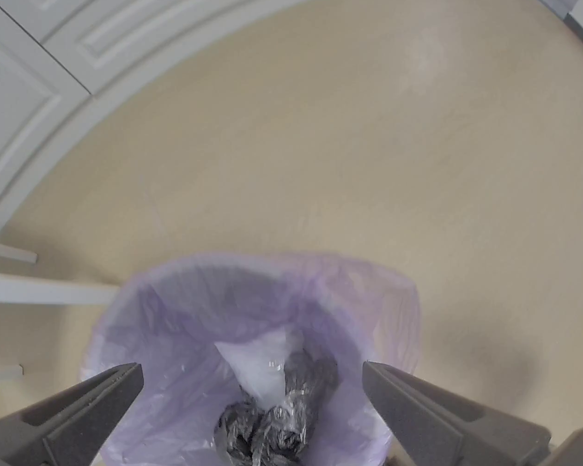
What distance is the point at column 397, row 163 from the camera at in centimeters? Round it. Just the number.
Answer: 43
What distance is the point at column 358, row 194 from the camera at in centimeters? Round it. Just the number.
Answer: 41
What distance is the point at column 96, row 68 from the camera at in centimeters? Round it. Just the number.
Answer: 36
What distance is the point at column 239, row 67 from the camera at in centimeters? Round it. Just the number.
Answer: 49
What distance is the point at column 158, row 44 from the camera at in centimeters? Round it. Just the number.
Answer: 43
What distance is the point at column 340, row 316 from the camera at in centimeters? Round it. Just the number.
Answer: 14
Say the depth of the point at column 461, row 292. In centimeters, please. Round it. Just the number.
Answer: 37
